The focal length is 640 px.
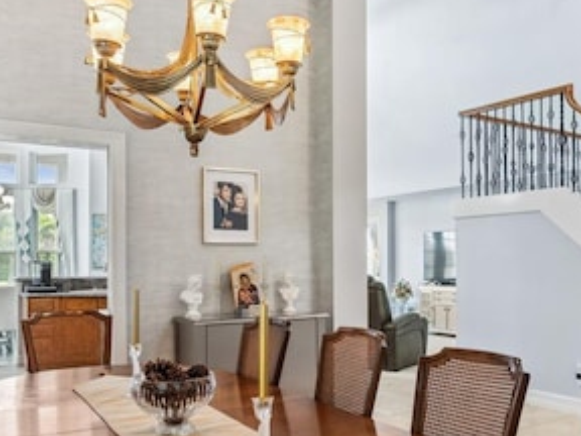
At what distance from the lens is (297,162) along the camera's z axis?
496cm

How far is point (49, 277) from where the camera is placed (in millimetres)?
4531

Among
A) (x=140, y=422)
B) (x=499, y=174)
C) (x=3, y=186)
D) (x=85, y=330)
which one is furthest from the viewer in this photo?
(x=499, y=174)

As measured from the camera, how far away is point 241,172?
4.70 meters

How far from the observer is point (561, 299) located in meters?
5.11

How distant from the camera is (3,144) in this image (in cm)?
413

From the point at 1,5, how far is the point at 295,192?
2.19 meters

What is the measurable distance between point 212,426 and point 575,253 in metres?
4.02

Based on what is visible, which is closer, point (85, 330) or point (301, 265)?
point (85, 330)

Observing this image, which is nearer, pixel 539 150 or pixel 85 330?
pixel 85 330

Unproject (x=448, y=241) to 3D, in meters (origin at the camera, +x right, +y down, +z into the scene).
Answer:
(2.69, 0.40, 10.52)

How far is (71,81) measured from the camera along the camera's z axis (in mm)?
4229

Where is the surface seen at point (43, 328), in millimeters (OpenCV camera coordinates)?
(-1271, 586, 3465)

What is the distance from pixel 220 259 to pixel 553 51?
532cm

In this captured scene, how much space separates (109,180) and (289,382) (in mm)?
1811

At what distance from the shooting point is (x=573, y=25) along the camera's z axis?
7368 millimetres

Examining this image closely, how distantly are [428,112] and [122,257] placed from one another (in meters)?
6.97

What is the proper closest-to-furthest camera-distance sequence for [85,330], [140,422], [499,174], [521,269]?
[140,422] < [85,330] < [521,269] < [499,174]

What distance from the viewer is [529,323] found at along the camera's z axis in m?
5.40

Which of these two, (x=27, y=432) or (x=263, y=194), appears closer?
(x=27, y=432)

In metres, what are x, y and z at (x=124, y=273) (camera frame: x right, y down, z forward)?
(-1.05, 0.37, 4.24)

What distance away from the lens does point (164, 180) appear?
4463 millimetres

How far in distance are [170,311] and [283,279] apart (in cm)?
86
